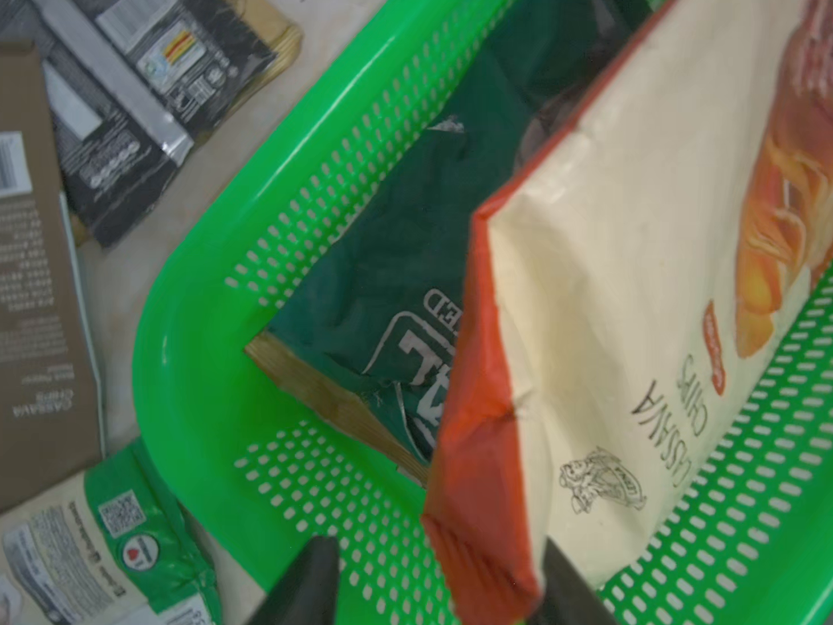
1. Next target the cream-and-red chips bag at pixel [653, 247]: what gripper-frame move gets the fingertips there?
64 millimeters right; 59 millimeters up; 38 millimeters forward
